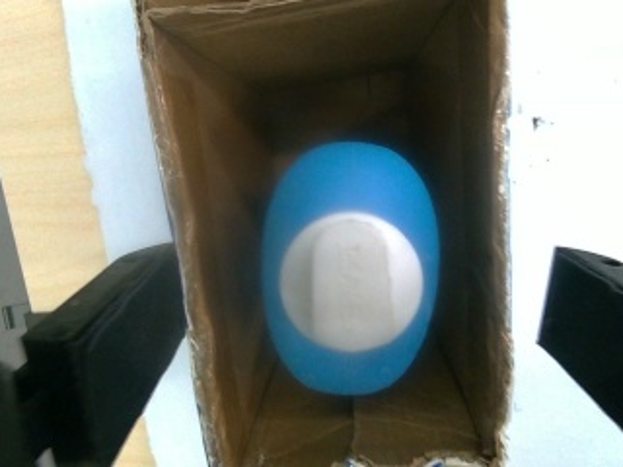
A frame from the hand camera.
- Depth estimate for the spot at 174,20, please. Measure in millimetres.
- Roughly 117 mm.
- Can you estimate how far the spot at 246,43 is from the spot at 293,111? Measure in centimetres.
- The distance is about 13.0 cm.
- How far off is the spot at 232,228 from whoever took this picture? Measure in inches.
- It's about 6.8 in away.
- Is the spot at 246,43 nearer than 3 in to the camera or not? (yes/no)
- No.
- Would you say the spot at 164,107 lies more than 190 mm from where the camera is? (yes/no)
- No.
